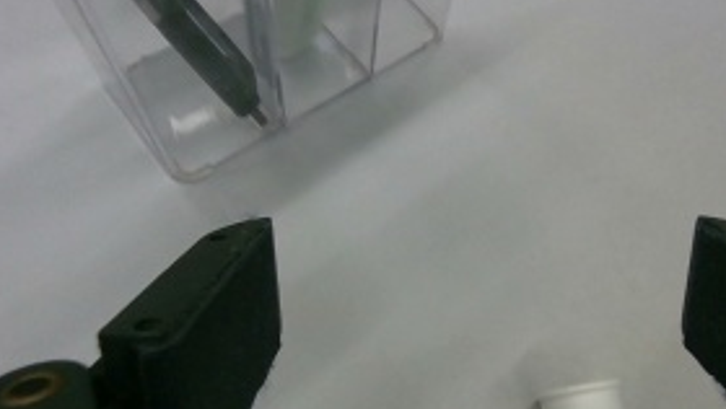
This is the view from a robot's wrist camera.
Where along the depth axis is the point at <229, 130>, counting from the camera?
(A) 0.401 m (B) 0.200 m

(B) 0.200 m

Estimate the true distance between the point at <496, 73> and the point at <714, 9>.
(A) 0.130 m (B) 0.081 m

(A) 0.130 m

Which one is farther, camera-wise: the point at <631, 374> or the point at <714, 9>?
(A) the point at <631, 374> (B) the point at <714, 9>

(B) the point at <714, 9>

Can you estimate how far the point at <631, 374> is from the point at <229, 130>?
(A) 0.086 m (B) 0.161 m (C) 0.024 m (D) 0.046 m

(B) 0.161 m

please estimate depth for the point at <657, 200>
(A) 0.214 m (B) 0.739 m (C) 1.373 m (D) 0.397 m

(A) 0.214 m

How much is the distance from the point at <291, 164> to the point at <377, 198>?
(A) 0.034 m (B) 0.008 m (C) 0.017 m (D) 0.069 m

(A) 0.034 m

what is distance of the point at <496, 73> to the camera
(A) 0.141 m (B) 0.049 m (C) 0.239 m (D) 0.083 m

(C) 0.239 m

